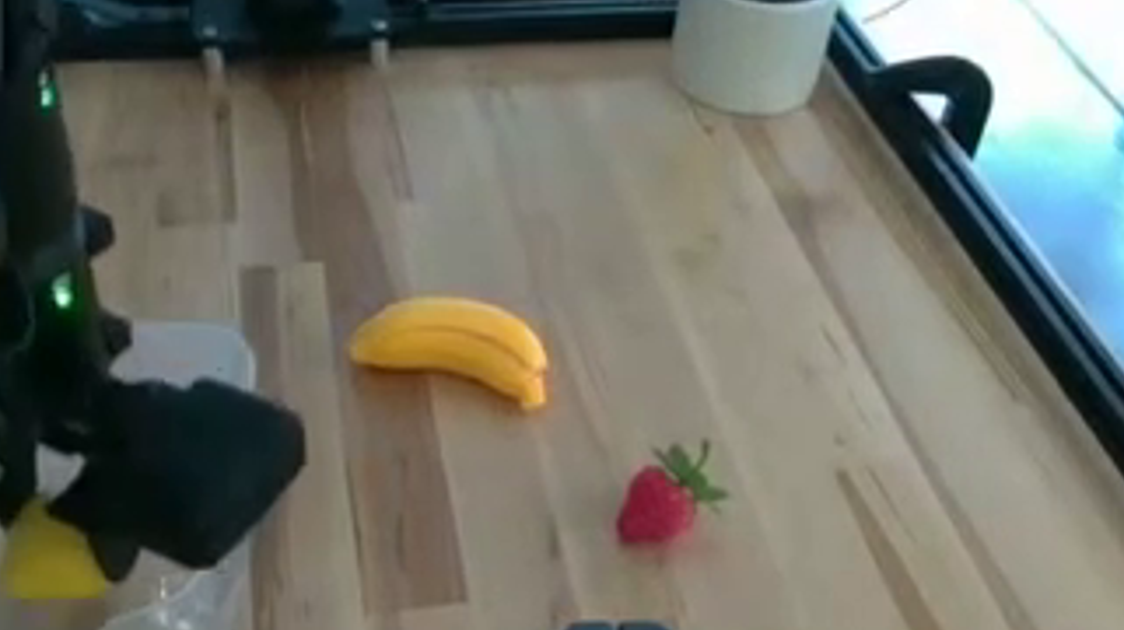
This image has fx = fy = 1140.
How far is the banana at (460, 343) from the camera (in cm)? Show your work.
Real span ≈ 8.7 cm
Endpoints: (370, 320), (546, 366)
Span in pixels = sqrt((546 - 370)^2 + (366 - 320)^2) = 182 px
Distance = focal length * real span / span in pixels = 1140 * 8.7 / 182 = 54.5 cm
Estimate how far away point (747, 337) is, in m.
0.589
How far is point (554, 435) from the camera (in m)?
0.534
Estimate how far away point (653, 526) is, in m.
0.487
